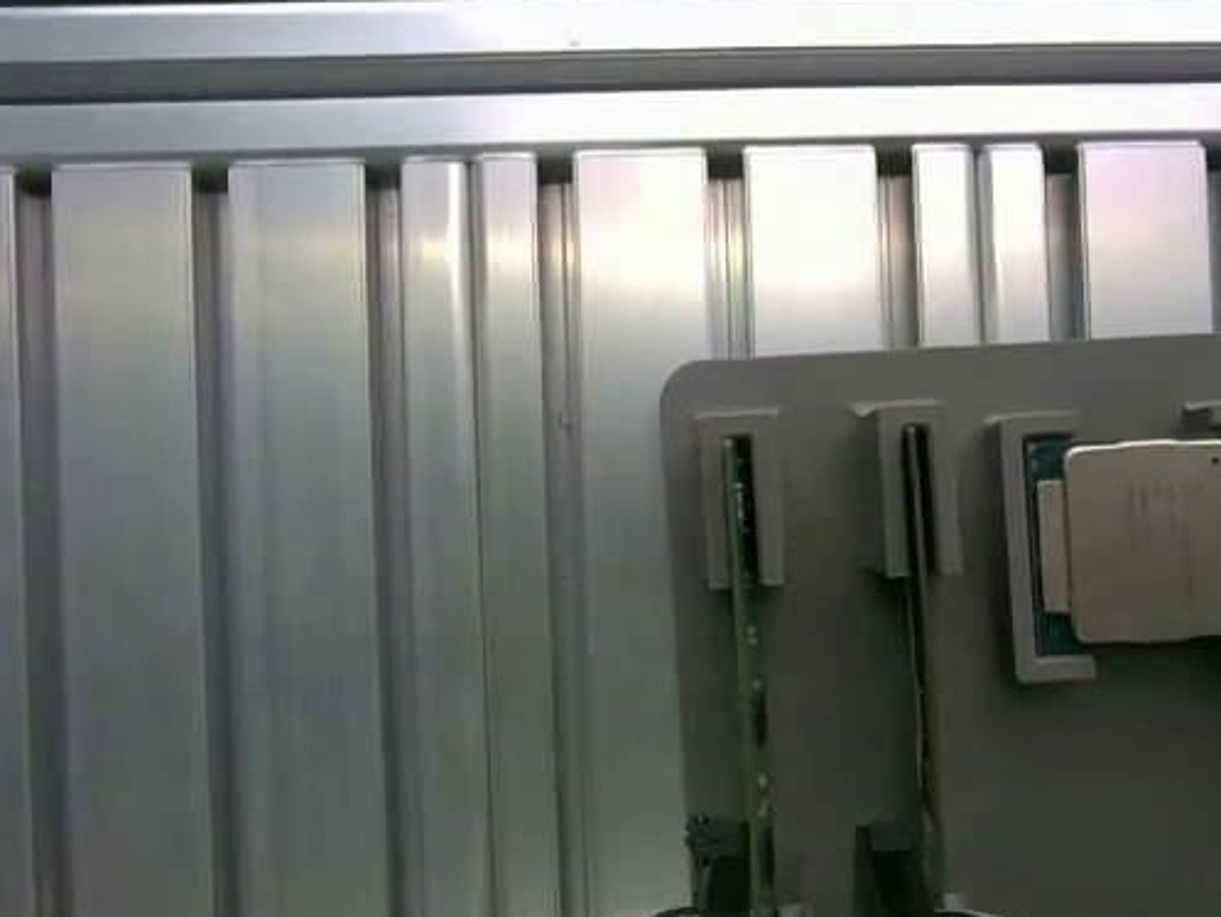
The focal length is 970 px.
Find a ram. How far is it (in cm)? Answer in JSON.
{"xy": [751, 675], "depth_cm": 20.0}
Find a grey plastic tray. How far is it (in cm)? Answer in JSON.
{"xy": [1126, 800], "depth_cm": 22.0}
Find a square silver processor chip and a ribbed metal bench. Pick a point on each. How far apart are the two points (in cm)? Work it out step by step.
Square silver processor chip: pixel (1156, 540), depth: about 20.6 cm
Ribbed metal bench: pixel (344, 626), depth: about 22.0 cm
Gap across the image: about 18.1 cm
Depth gap = 22.0 - 20.6 = 1.4 cm
Distance = sqrt(gap across the image^2 + depth gap^2) = sqrt(18.1^2 + 1.4^2) = 18.2 cm
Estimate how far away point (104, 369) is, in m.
0.219
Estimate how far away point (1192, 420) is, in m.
0.218
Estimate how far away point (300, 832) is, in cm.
21.9
